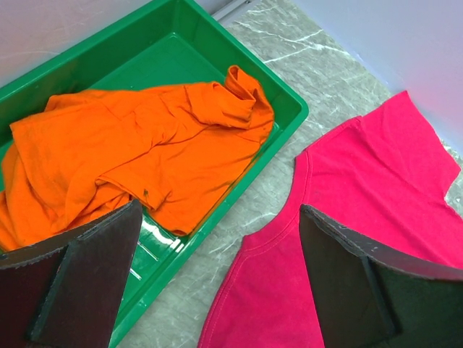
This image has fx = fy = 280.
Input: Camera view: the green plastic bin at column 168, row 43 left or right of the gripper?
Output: Left
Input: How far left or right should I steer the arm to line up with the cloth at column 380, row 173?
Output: 24.6 cm to the right
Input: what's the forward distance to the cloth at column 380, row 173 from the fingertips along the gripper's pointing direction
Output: 21.6 cm
